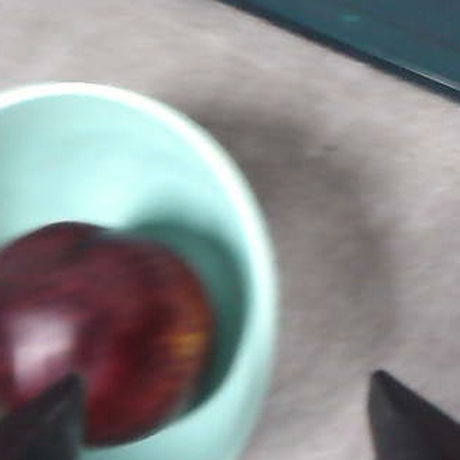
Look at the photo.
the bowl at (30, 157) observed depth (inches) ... 8
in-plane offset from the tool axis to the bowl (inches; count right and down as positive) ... [-2, -1]
